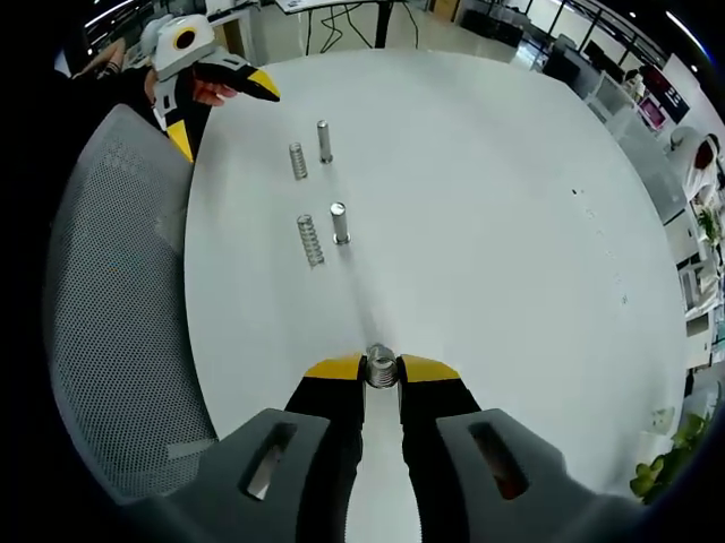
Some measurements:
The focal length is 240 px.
Q1. Please tell me the depth of the spot at pixel (x=283, y=384) as seen from the camera. A rough figure will do.
A1. about 18 cm

Q2. Out of the spot at pixel (x=500, y=387) and the spot at pixel (x=480, y=191), which one is the farther away?
A2. the spot at pixel (x=480, y=191)

Q3. Is the spot at pixel (x=324, y=328) more in the foreground than the spot at pixel (x=357, y=239)? (yes/no)
A3. yes

Q4. Length of the straight line joining the spot at pixel (x=316, y=204) and the spot at pixel (x=291, y=284)? A rough figure will do.
A4. about 10 cm

Q5. Distance of the spot at pixel (x=291, y=284) from the lens? A rough figure will do.
A5. about 22 cm

Q6. Checking: how far is the spot at pixel (x=316, y=204) from my camera right now? A rough figure will do.
A6. about 26 cm

